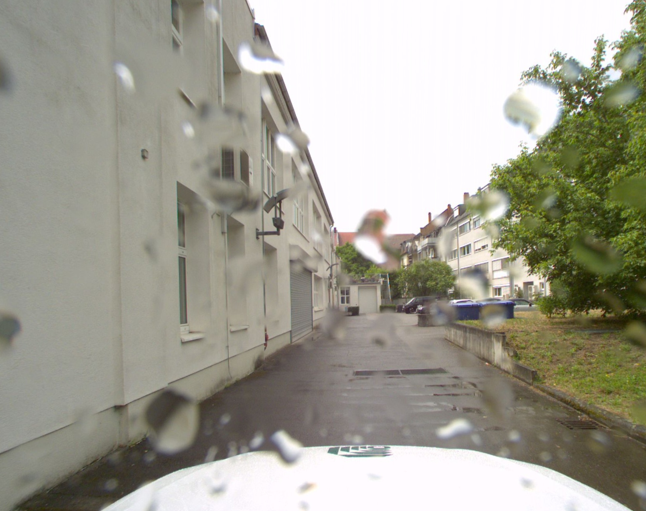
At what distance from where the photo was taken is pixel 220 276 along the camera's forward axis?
23.8ft

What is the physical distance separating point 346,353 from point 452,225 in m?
51.1

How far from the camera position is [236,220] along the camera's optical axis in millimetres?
8503

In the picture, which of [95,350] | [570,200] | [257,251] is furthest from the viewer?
[257,251]

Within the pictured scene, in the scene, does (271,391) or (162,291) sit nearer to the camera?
(162,291)

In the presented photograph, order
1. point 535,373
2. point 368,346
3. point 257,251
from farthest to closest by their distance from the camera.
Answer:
point 368,346, point 257,251, point 535,373

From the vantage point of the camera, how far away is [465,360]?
9.46m

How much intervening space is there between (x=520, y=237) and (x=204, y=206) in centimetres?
731

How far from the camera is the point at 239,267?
29.2ft

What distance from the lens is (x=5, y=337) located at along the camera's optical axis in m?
2.97

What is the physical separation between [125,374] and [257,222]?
642 centimetres

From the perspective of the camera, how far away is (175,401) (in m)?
5.30

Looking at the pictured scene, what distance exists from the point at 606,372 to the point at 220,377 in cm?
673

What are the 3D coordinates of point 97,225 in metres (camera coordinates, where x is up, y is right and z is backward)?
(0.28, -2.25, -4.11)

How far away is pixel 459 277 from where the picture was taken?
181 ft

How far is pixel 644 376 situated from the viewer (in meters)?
5.47

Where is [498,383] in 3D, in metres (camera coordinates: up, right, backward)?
(-2.42, 3.38, -6.91)

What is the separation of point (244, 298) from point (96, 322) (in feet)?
16.2

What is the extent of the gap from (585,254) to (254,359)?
7.99 m

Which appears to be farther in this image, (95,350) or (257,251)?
(257,251)

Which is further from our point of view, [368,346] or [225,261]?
[368,346]

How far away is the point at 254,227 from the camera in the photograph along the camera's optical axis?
986 cm

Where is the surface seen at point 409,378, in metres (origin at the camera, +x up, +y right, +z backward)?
(-2.59, 1.86, -7.85)
